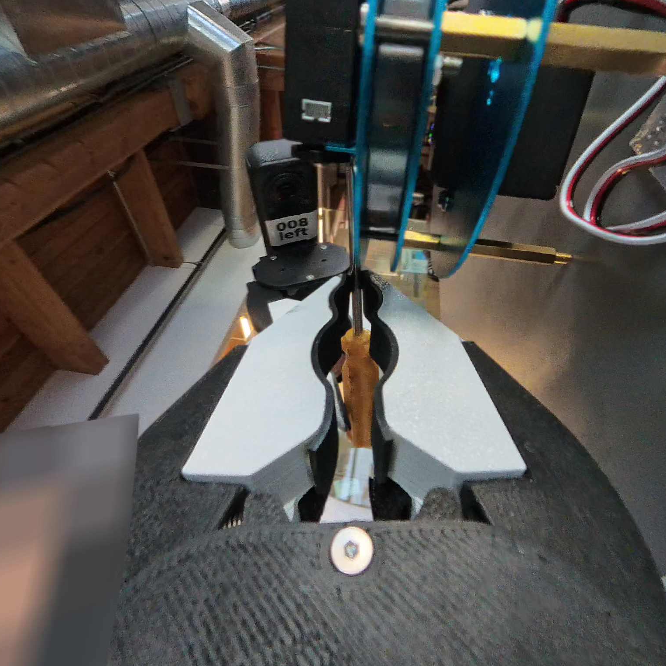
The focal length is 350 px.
depth to the shaft at pixel <355, 295> - 14 cm.
camera depth of the silver duct at pixel <52, 59> - 149 cm.
d(the silver duct at pixel <52, 59>, the point at <136, 277>) - 206 cm.
3D distance between the handle at pixel <358, 381> and the blue assembly at pixel <392, 114> - 11 cm.
d_depth(the point at <136, 277>, the blue assembly at pixel <392, 114>) - 329 cm.
which farther the handle at pixel <358, 381> or the point at <256, 430> - The handle at pixel <358, 381>.
sensor-to-point at <20, 298> distance - 214 cm.
